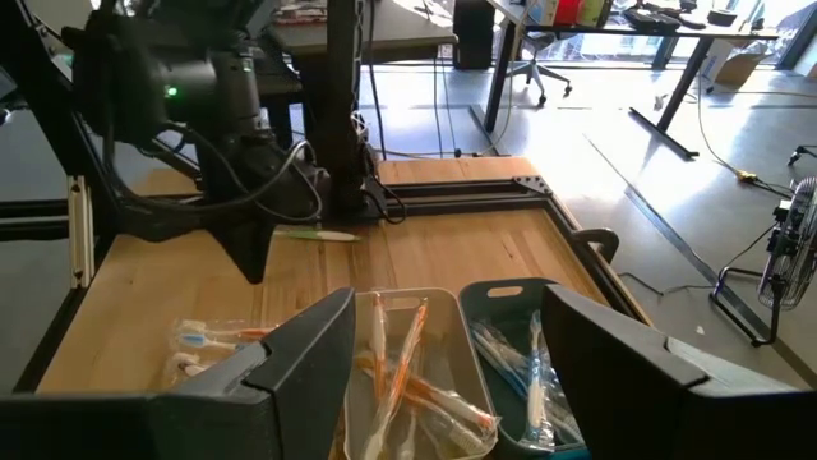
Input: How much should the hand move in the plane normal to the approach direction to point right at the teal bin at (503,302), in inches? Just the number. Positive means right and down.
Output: +3.9, +8.6
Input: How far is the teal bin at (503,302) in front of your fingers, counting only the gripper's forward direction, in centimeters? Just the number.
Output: 36.8
